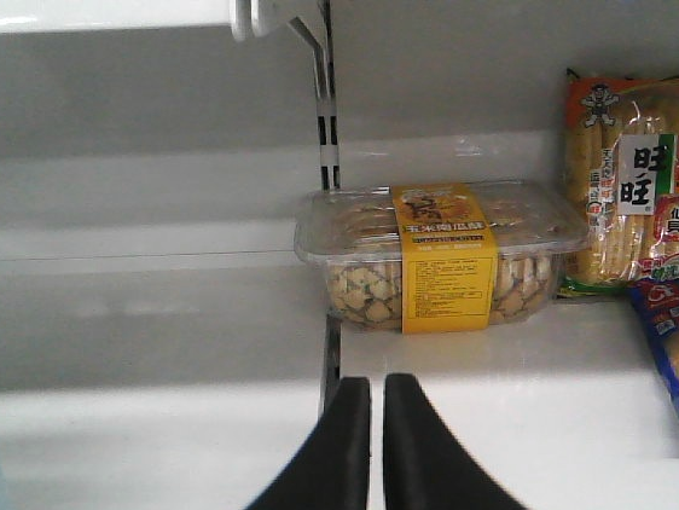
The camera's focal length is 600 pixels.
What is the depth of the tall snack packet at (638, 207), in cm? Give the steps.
Real size ≈ 17.7 cm
Endpoints: (637, 280), (641, 80)
Apparent size = √((641 - 637)² + (280 - 80)²) = 200 px
Depth = focal length × real size / apparent size = 600 × 17.7 / 200 = 53.1 cm
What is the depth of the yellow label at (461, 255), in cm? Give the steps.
Real size ≈ 7.3 cm
Endpoints: (402, 260), (497, 253)
Apparent size = √((497 - 402)² + (260 - 253)²) = 95 px
Depth = focal length × real size / apparent size = 600 × 7.3 / 95 = 46.1 cm
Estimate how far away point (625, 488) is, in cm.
35.6
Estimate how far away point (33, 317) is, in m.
0.570
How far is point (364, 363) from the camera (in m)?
0.478
